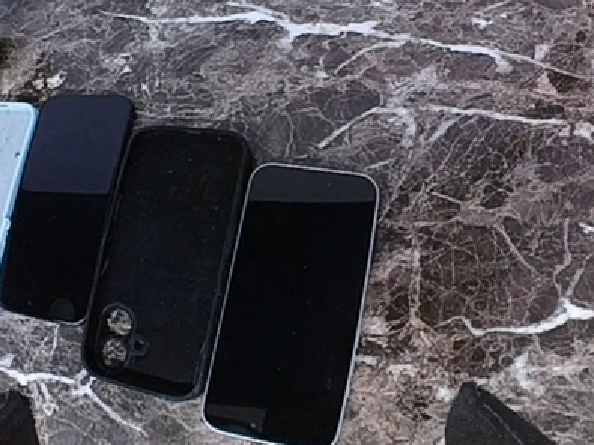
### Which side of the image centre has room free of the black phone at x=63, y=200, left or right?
right

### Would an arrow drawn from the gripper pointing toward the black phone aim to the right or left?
left

